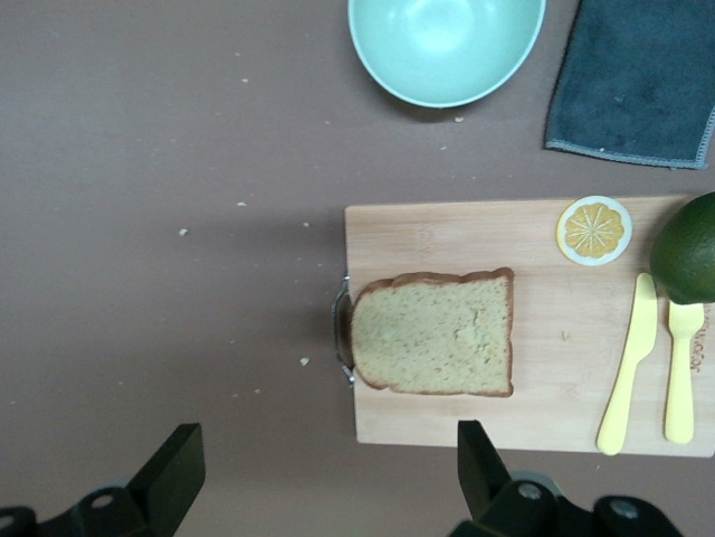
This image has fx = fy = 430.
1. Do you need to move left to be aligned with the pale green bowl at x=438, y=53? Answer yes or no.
No.
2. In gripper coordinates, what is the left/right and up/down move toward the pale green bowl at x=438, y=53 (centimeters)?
It's 7.5 centimeters right and 21.0 centimeters up in the gripper's frame.
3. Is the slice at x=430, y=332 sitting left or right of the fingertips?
Right for the slice at x=430, y=332.
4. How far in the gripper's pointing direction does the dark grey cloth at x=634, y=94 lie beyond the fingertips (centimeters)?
Estimated 19.2 centimeters.
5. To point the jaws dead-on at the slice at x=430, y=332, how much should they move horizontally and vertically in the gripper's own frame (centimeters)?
To center the slice at x=430, y=332 on the tool axis, the gripper moves 7.5 centimeters right and 2.0 centimeters down.
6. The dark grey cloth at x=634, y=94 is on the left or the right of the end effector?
That's right.
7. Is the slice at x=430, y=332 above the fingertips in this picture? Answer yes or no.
Yes.
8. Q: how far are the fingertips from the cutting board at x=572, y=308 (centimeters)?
approx 29.1 centimeters
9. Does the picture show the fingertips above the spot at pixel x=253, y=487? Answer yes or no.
Yes.
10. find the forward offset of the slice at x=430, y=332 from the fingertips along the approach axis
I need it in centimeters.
21.6 centimeters ahead.
